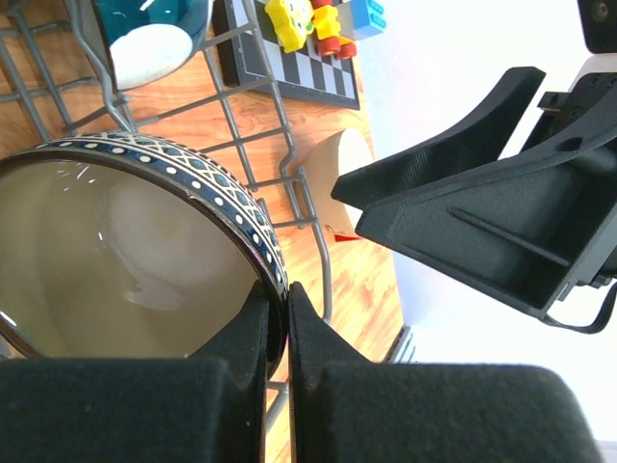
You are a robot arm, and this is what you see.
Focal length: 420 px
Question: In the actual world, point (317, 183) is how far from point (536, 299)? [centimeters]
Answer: roughly 26.7 centimeters

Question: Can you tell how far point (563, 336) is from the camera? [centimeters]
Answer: roughly 73.2 centimeters

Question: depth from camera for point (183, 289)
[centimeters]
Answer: roughly 16.2 centimeters

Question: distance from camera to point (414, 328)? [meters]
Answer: roughly 0.835 meters

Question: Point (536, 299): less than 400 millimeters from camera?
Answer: yes

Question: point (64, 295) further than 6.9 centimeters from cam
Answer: yes

